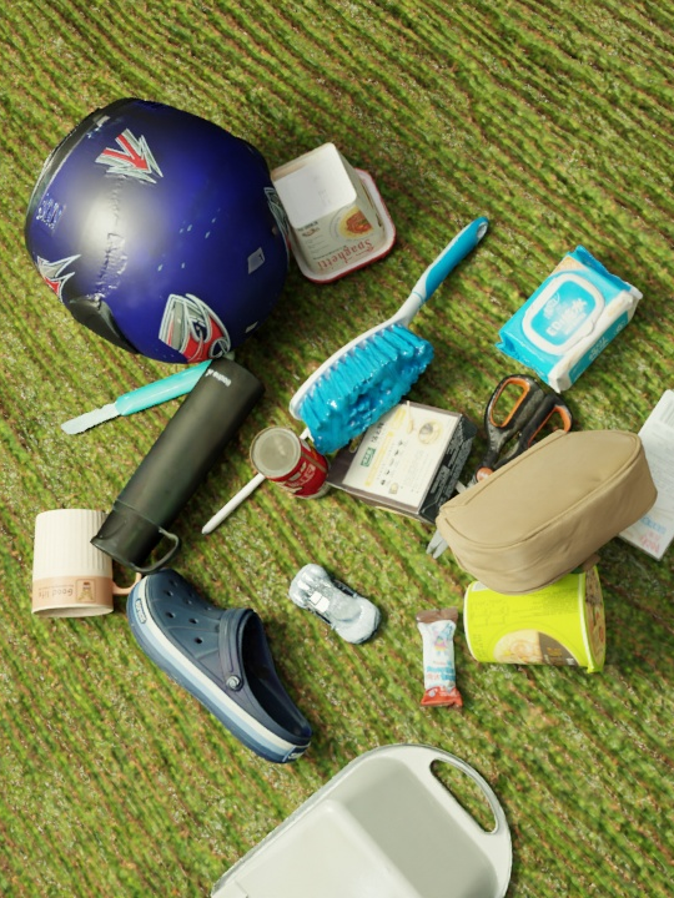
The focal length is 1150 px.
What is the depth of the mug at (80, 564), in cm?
124.5
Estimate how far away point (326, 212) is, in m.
1.188
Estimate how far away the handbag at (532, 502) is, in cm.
108.4
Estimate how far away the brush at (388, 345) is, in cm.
121.0
